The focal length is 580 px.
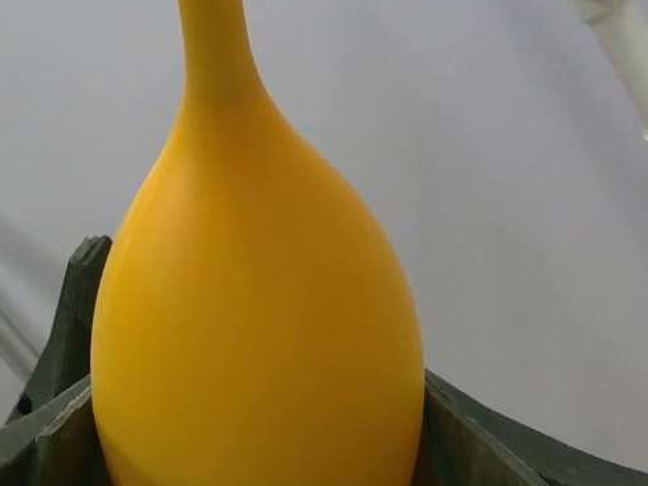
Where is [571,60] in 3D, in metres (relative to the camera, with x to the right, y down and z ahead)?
(0.225, -0.167, 0.547)

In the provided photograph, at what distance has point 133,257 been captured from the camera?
0.286 feet

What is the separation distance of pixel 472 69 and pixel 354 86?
111 millimetres

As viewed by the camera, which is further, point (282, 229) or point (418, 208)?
point (418, 208)

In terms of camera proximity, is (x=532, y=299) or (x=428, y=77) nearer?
(x=428, y=77)

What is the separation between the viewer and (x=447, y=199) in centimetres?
59.5

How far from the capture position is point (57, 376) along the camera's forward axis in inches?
7.86

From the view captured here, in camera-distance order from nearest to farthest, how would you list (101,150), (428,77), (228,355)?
(228,355)
(428,77)
(101,150)

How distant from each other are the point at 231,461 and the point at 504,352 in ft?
1.97

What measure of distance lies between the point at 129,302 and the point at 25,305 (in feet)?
2.22

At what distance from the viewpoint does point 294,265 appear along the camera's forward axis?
86 mm

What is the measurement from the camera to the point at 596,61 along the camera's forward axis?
1.792ft

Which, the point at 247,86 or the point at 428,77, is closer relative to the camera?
the point at 247,86

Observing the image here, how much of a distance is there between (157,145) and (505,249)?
0.38m

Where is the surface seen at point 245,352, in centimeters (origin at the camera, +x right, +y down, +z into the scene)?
(-1.2, 1.6, 8.4)

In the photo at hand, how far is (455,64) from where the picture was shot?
0.56 m

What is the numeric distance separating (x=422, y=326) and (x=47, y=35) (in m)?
0.50

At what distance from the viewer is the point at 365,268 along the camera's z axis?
91mm

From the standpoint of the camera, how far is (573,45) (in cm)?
54.3

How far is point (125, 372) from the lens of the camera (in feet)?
0.29

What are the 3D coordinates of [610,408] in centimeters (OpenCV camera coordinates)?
(31.2, 18.2, 65.3)

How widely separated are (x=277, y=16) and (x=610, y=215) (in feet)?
1.24

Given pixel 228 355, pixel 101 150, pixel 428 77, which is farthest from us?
pixel 101 150
